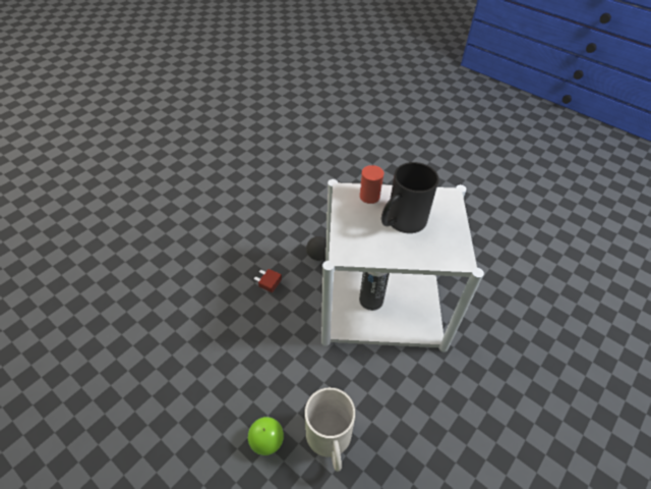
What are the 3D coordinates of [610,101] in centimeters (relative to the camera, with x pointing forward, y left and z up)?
(138.9, -85.3, 42.7)

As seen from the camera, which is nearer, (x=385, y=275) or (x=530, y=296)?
(x=385, y=275)

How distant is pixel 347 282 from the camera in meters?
1.035

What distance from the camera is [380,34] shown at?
1.788m

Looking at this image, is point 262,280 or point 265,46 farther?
point 265,46

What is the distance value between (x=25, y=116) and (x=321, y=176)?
3.087ft

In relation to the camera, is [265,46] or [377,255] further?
[265,46]

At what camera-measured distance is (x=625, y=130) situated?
1.424 m

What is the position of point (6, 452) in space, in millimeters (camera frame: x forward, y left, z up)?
(811, 556, -363)

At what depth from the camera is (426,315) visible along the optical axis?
985 millimetres

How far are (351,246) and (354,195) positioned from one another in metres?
0.122

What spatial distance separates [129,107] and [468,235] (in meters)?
1.162

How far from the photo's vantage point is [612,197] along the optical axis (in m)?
1.241

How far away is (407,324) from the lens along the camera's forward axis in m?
0.970

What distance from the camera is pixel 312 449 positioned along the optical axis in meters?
0.821

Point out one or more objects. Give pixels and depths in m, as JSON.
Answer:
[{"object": "can", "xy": [373, 289], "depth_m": 0.924}, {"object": "mug", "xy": [330, 421], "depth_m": 0.850}, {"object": "ball", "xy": [316, 248], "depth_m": 1.048}, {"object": "plug", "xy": [269, 280], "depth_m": 1.026}]

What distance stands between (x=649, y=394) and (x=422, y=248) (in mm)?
554

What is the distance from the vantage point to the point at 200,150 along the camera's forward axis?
4.378 ft
